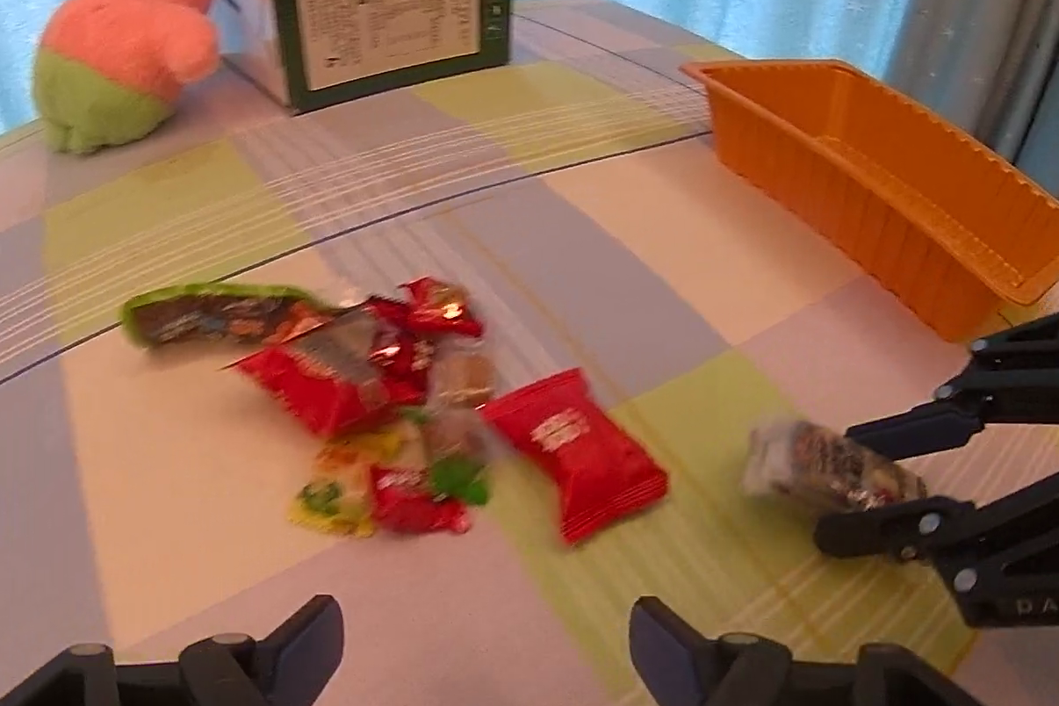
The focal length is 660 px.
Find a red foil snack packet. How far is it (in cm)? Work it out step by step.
Position in the image: (553, 422)
Edges: (533, 383), (621, 516)
Size in the image = √((621 − 533)² + (516 − 383)²) = 159 px
True size ≈ 6.3 cm
Distance from the camera = focal length × true size ÷ size in the image = 660 × 6.3 ÷ 159 = 26.2 cm
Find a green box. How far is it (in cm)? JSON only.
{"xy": [339, 22], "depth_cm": 40.6}
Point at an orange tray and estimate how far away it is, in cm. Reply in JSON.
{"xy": [968, 220], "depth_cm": 39.2}
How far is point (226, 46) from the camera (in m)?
0.542
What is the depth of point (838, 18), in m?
0.800
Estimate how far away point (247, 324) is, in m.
0.276
